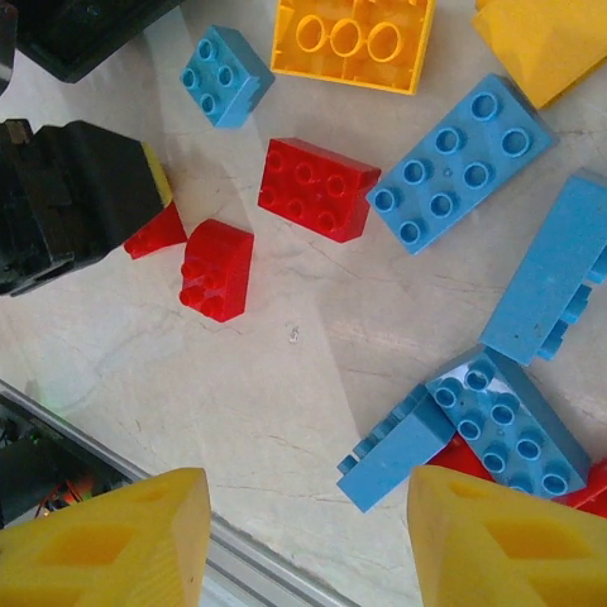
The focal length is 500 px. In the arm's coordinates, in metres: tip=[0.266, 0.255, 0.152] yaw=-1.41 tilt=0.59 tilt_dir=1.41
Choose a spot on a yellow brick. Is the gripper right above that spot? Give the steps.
Yellow brick: pixel (550, 43)
Where the gripper would land: (487, 306)
Gap right in the image ≈ 0.016 m
Gap up in the image ≈ 0.094 m
Image right, in the arm's axes = (cos(yaw), sin(yaw)) = (cos(-1.41), sin(-1.41)) = (0.160, -0.987)
Image up, in the arm's axes = (-sin(yaw), cos(yaw)) = (0.987, 0.160)
Move = gap right × image right + gap up × image up = 0.016 × (0.160, -0.987) + 0.094 × (0.987, 0.160) = (0.095, -0.001) m
New position = tip + move = (0.266, 0.255) + (0.095, -0.001) = (0.361, 0.254) m
Distance to move = √(0.095² + (-0.001)²) = 0.095 m
Lined up (within 0.02 m)? 0.095 ≥ 0.02, so no
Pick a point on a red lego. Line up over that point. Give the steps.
Red lego: pixel (314, 186)
Where the gripper would land: (487, 306)
Gap right in the image ≈ -0.071 m
Gap up in the image ≈ 0.049 m
Image right, in the arm's axes = (cos(yaw), sin(yaw)) = (cos(-1.41), sin(-1.41)) = (0.160, -0.987)
Image up, in the arm's axes = (-sin(yaw), cos(yaw)) = (0.987, 0.160)
Move = gap right × image right + gap up × image up = -0.071 × (0.160, -0.987) + 0.049 × (0.987, 0.160) = (0.037, 0.078) m
New position = tip + move = (0.266, 0.255) + (0.037, 0.078) = (0.303, 0.333) m
Distance to move = √(0.037² + 0.078²) = 0.086 m
Lined up before moving (within 0.02 m)? 0.086 ≥ 0.02, so no
